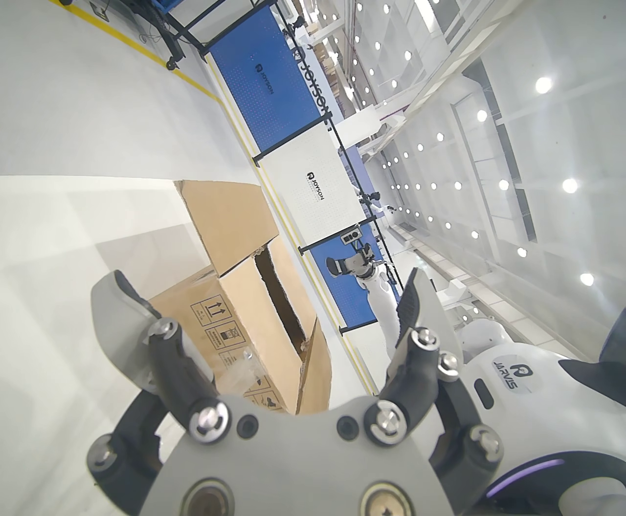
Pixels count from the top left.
The spot at (250,229) sits 0.400 m from the camera.
The spot at (506,213) has a depth from the camera of 4.736 m.
The distance of the spot at (506,213) from the spot at (77,54) is about 6.652 m.
Looking through the camera, the spot at (248,286) is about 0.339 m away.
Measured point to point, the spot at (250,229) and the spot at (396,185) are 7.732 m apart.
